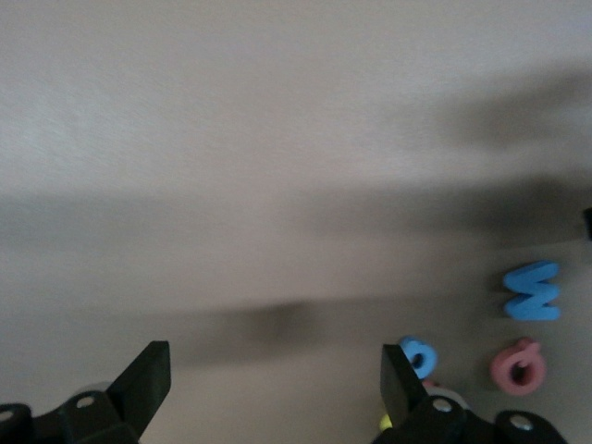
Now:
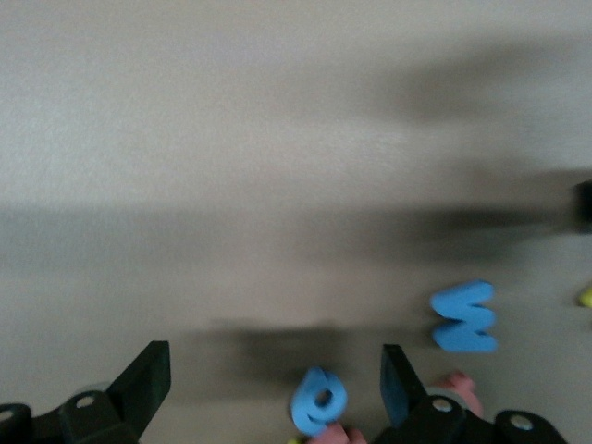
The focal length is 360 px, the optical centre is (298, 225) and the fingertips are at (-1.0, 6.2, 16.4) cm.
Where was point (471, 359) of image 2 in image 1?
[538, 325]
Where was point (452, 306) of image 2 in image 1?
[521, 283]
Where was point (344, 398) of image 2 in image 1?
[434, 358]
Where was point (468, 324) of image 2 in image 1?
[535, 297]
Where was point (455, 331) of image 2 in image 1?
[524, 303]
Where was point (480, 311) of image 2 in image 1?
[545, 286]
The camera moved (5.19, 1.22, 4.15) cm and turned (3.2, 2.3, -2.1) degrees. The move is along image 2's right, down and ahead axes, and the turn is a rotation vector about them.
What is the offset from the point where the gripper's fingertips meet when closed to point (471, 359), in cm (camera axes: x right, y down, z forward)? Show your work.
Match in image 1: (538, 325)
Lens distortion: small
Without the rotation = (538, 325) rotated by (-3.2, -2.3, 2.1) degrees = (518, 353)
Disparity in x = 518 - 471 = 47 px
Pixels from centre = 518 - 298 = 220 px
Depth = (focal length * move right - pixels from centre * move ahead) / disparity = (360 * 5.19 - 220 * 4.15) / 47 = (1868.4 - 913) / 47 = 955.4 / 47 = 20.3 cm
Right of the camera = (x - centre x) * depth / focal length = (471 - 298) * 20.3 / 360 = 9.8 cm
Down from the camera = (y - centre y) * depth / focal length = (359 - 225) * 20.3 / 360 = 7.6 cm
From the fingertips = (right, down, depth) - fingertips = (9.8, 7.6, 20.3) - (-1.0, 6.2, 16.4) = (10.8, 1.4, 3.9) cm
Between the fingers? no
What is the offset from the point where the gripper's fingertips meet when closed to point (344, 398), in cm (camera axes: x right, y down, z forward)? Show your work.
Match in image 1: (434, 358)
Lens distortion: small
Without the rotation = (434, 358) rotated by (-3.2, -2.3, 2.1) degrees = (415, 384)
Disparity in x = 415 - 344 = 71 px
Pixels from centre = 415 - 298 = 117 px
Depth = (focal length * move right - pixels from centre * move ahead) / disparity = (360 * 5.19 - 117 * 4.15) / 71 = (1868.4 - 485.55) / 71 = 1382.85 / 71 = 19.5 cm
Right of the camera = (x - centre x) * depth / focal length = (344 - 298) * 19.5 / 360 = 2.5 cm
Down from the camera = (y - centre y) * depth / focal length = (398 - 225) * 19.5 / 360 = 9.4 cm
From the fingertips = (right, down, depth) - fingertips = (2.5, 9.4, 19.5) - (-1.0, 6.2, 16.4) = (3.5, 3.2, 3.1) cm
Between the fingers? no
